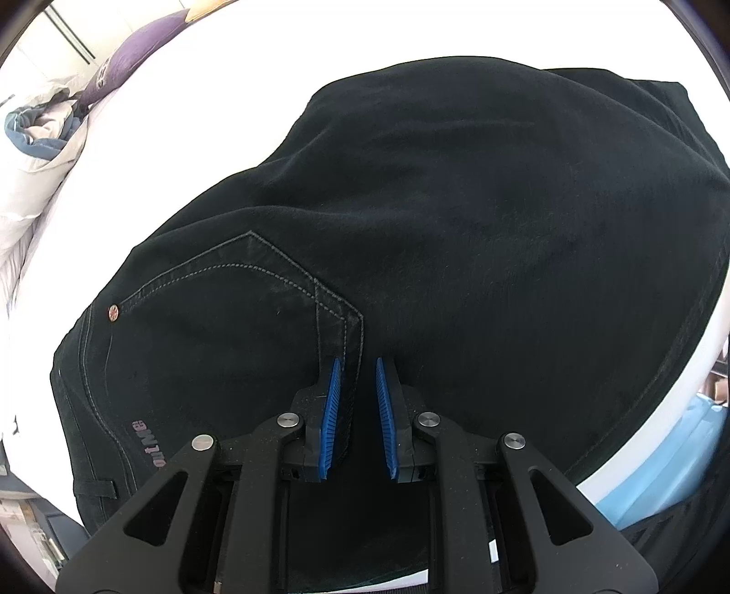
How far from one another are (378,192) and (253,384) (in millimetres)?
116

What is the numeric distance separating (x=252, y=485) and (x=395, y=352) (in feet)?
0.276

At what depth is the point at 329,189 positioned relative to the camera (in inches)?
5.52

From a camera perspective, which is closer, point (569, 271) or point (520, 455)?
point (520, 455)

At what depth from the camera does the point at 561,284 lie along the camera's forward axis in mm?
115

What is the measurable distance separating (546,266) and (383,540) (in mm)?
167

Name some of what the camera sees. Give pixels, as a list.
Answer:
- white bed [219, 105]
- purple pillow [132, 50]
- crumpled duvet [37, 132]

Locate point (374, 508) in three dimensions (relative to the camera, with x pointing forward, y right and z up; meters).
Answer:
(0.114, 0.008, -0.105)

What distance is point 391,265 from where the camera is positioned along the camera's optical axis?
0.414 ft

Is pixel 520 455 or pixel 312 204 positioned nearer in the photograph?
pixel 520 455

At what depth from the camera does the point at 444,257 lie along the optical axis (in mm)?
124

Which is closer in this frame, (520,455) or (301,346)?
(520,455)

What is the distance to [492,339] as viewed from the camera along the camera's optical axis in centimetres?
11.6

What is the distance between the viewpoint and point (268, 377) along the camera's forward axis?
0.132m

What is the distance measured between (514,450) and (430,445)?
2.5cm

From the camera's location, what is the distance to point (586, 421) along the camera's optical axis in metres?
0.104

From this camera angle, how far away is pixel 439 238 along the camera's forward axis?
12.5 cm

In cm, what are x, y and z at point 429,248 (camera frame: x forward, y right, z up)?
(12.4, 3.2, 2.3)
